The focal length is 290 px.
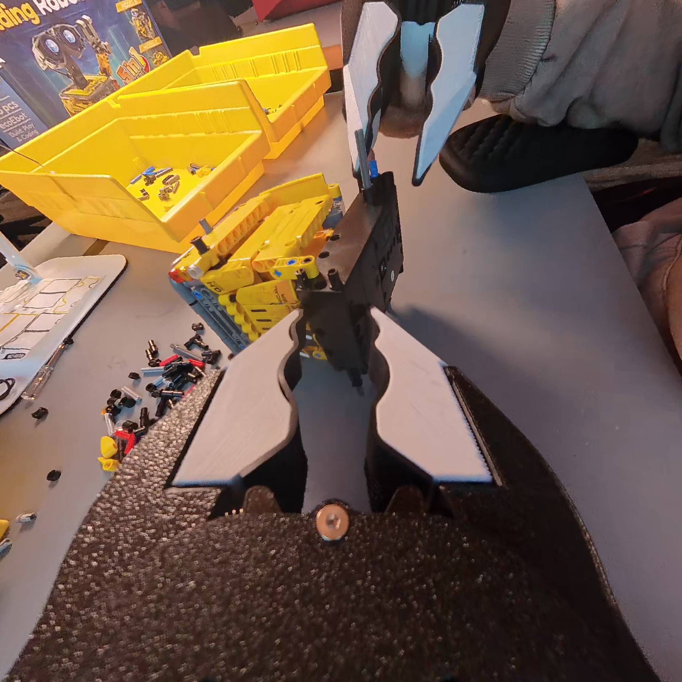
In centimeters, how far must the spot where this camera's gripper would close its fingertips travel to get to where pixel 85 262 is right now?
42.0

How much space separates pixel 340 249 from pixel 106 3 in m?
0.664

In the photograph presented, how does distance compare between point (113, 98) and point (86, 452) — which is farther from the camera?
point (113, 98)

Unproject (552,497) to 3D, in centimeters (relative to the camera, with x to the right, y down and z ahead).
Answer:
(4.4, 3.3, 6.0)

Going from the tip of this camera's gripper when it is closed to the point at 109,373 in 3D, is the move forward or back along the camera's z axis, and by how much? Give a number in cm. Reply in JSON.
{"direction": "forward", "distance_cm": 11.3}

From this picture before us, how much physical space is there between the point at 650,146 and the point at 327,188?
0.466 meters

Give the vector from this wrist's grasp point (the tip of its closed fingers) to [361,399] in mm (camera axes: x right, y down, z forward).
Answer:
(15, 56, 50)

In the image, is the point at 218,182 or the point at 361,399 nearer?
the point at 361,399

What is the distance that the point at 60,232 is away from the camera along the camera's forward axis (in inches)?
18.07

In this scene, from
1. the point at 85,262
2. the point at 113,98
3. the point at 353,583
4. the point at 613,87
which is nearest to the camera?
the point at 353,583

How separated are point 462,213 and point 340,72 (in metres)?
0.470

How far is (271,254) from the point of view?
14.6cm

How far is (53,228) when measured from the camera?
1.550 ft

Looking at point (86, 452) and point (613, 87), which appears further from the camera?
point (613, 87)

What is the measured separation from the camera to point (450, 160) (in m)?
0.322

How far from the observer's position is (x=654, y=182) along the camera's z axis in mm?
330

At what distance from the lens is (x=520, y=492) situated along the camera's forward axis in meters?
0.061

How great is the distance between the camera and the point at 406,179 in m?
0.343

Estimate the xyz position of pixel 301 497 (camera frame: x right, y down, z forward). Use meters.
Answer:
(-0.024, 0.096, 0.174)

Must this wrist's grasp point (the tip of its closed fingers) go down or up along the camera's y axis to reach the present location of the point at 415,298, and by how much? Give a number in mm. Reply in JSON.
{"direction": "up", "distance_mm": 22}

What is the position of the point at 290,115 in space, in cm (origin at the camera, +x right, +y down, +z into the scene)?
(-7.4, -33.4, 42.4)

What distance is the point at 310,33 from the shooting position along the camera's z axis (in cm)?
45.5

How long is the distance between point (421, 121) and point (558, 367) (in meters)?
0.217

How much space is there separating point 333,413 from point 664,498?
0.178 meters

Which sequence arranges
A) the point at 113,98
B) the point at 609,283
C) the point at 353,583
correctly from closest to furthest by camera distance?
the point at 353,583 < the point at 609,283 < the point at 113,98

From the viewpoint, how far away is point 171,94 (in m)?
0.396

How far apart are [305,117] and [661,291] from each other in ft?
1.718
